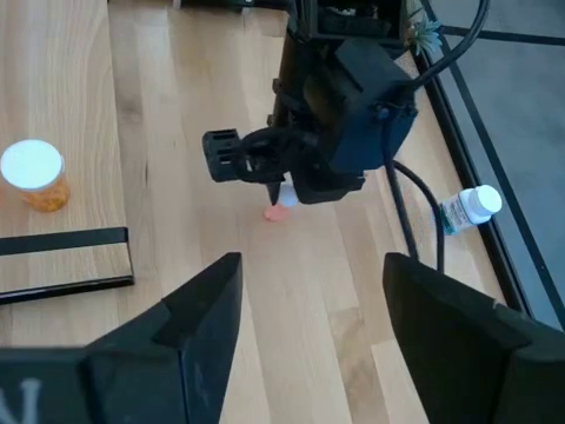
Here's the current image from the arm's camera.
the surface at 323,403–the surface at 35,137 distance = 42 centimeters.
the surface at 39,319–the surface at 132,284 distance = 9 centimeters.
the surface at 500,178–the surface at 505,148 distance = 22 centimeters.
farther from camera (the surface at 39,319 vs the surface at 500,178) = The surface at 500,178.
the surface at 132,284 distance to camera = 39 centimeters.
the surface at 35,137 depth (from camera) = 38 centimeters.
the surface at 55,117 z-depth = 39 centimeters.
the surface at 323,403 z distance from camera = 43 centimeters.
